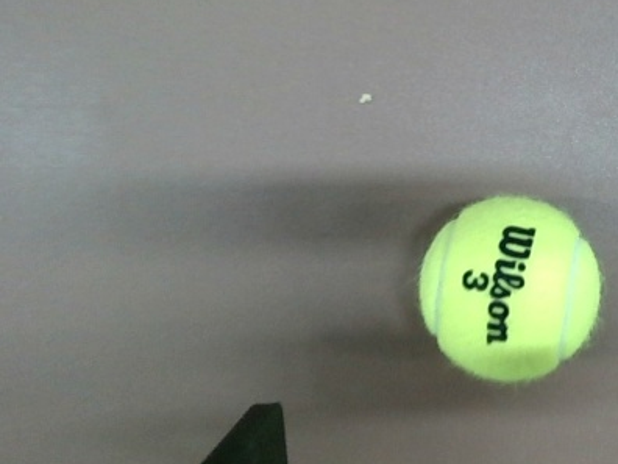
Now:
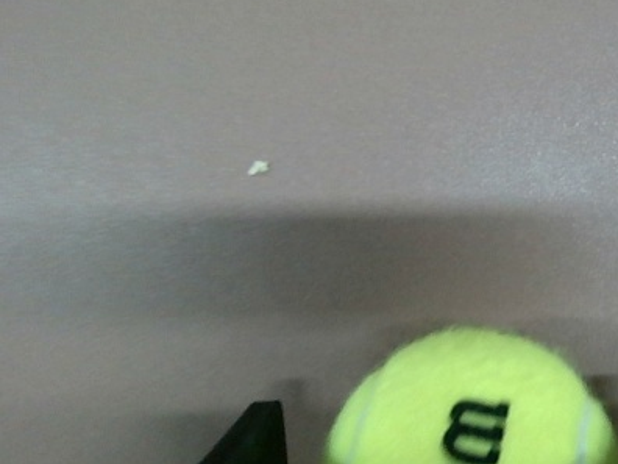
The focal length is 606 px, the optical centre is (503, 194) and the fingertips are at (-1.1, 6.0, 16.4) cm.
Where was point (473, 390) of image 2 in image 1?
[515, 222]
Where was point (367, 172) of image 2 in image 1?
[438, 101]
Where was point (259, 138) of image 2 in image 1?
[365, 78]
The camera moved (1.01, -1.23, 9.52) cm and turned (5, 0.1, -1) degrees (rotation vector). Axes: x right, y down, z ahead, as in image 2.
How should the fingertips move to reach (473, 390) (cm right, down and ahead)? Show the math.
Match in image 1: (515, 222)
Lens distortion: small
Without the rotation = (515, 222) rotated by (-5, -0.1, 1) degrees = (513, 276)
Disparity in y = 276 − 390 = -114 px
Pixels from centre = 276 − 194 = 82 px
Depth = (focal length × move down − pixels from centre × move ahead) ÷ disparity = (606 × (-1.23) − 82 × 9.52) ÷ (-114) = (-745.38 − 780.64) ÷ (-114) = -1526.02 ÷ (-114) = 13.4 cm
Right of the camera = (x − centre x) × depth ÷ focal length = (473 − 503) × 13.4 ÷ 606 = -0.7 cm
Down from the camera = (y − centre y) × depth ÷ focal length = (390 − 194) × 13.4 ÷ 606 = 4.3 cm
Offset = (right, down, depth) − fingertips = (-0.7, 4.3, 13.4) − (-1.1, 6.0, 16.4) = (0.4, -1.7, -3.0) cm
Between the fingers? no
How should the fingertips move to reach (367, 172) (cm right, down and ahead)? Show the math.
Match in image 1: (438, 101)
Lens distortion: small
Without the rotation = (438, 101) rotated by (-5, -0.1, 1) degrees = (439, 153)
Disparity in x = 439 − 367 = 72 px
Pixels from centre = 439 − 503 = -64 px
Depth = (focal length × move right − pixels from centre × move ahead) ÷ disparity = (606 × 1.01 − (-64) × 9.52) ÷ 72 = (612.06 − (-609.28)) ÷ 72 = 1221.34 ÷ 72 = 17.0 cm
Right of the camera = (x − centre x) × depth ÷ focal length = (367 − 503) × 17.0 ÷ 606 = -3.8 cm
Down from the camera = (y − centre y) × depth ÷ focal length = (172 − 194) × 17.0 ÷ 606 = -0.6 cm
Offset = (right, down, depth) − fingertips = (-3.8, -0.6, 17.0) − (-1.1, 6.0, 16.4) = (-2.7, -6.6, 0.6) cm
Between the fingers? no
